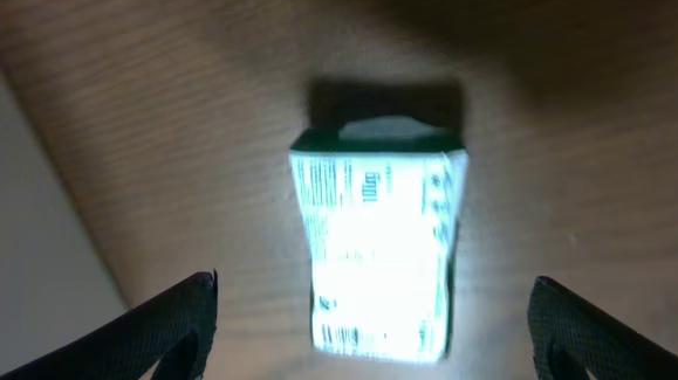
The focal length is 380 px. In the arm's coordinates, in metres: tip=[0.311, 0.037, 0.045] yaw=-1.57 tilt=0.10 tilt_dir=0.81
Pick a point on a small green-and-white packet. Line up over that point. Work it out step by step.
Small green-and-white packet: at (377, 246)
Going straight down, the gripper lands at: (378, 243)
Gap right in the image ≈ 0.000 m
Gap up in the image ≈ -0.001 m
Image right, in the arm's axes = (cos(yaw), sin(yaw)) = (cos(-1.57), sin(-1.57)) = (0.001, -1.000)
Image up, in the arm's axes = (-sin(yaw), cos(yaw)) = (1.000, 0.001)
Move = gap right × image right + gap up × image up = 0.000 × (0.001, -1.000) + (-0.001) × (1.000, 0.001) = (-0.001, 0.000) m
Target = tip + move = (0.311, 0.037) + (-0.001, 0.000) = (0.310, 0.037) m
Length of the move = √((-0.001)² + 0.000²) = 0.001 m
Lined up before the move (within 0.02 m)? 0.001 < 0.02, so yes
